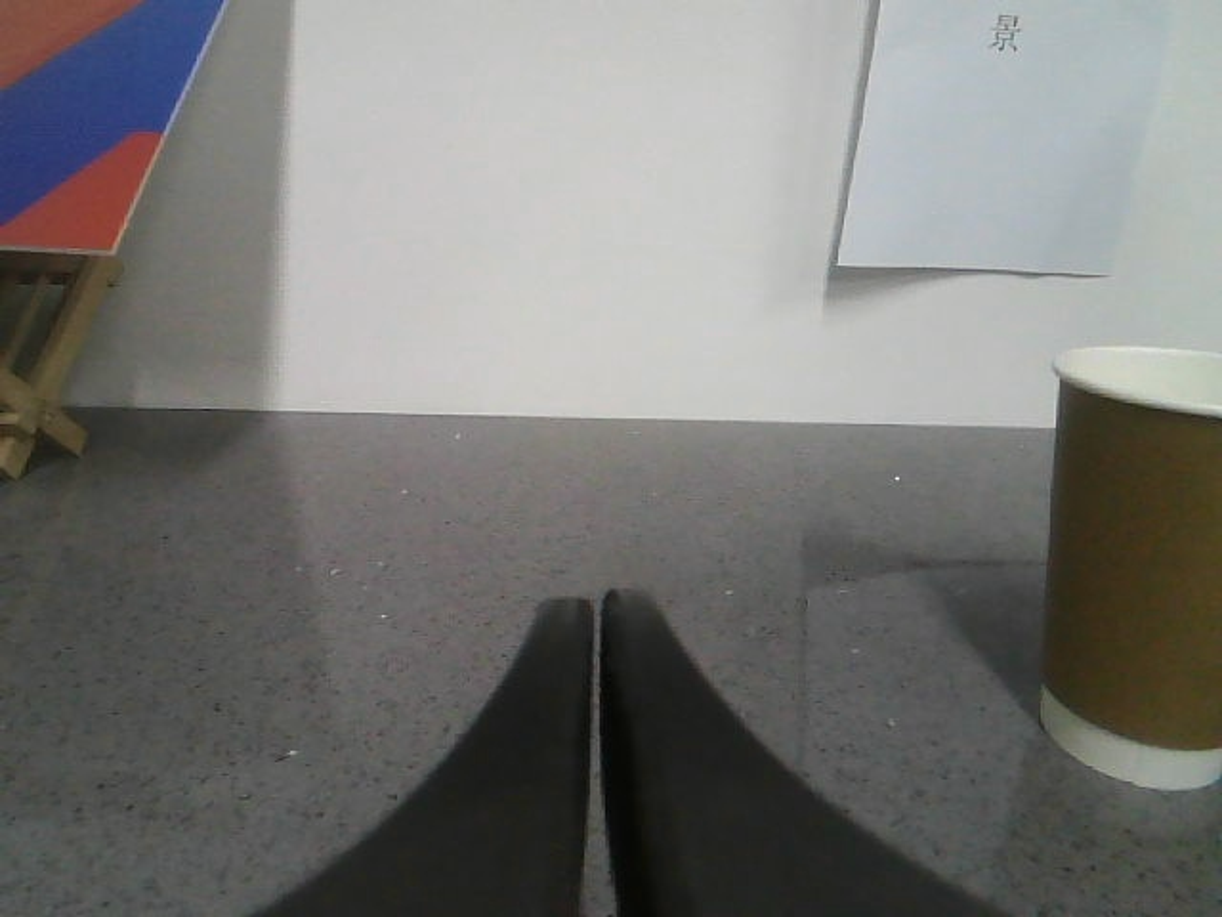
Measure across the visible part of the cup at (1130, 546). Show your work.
Actual size ≈ 14.8 cm
Edge pixels: (1130, 348), (1130, 782)
Size in the image = 782 − 348 = 434 px
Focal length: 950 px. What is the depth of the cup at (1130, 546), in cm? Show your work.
Depth = focal length × actual size / size in the image = 950 × 14.8 / 434 = 32.4 cm
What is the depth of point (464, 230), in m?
0.665
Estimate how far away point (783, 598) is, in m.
0.434
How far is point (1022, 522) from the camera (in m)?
0.535
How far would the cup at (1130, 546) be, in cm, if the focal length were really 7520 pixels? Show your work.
Depth = focal length × actual size / size in the image = 7520 × 14.8 / 434 = 256.4 cm
